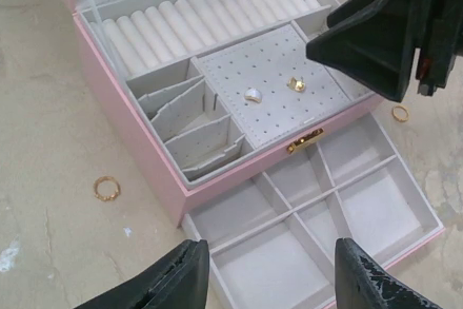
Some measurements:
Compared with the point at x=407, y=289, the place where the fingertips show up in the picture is higher.
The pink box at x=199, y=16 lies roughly 30.9 cm from the fingertips.
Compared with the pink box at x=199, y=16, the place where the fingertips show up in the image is lower.
